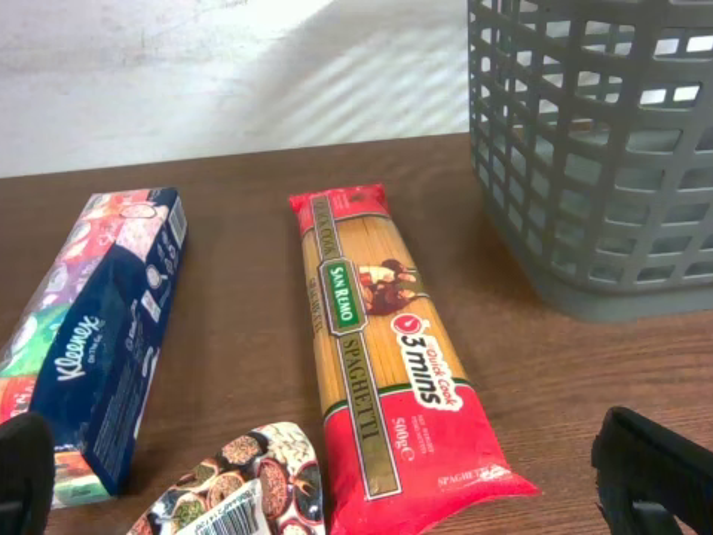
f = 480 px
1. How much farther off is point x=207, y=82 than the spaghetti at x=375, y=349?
251 mm
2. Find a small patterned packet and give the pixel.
x=250, y=479
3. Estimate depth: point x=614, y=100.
245 mm
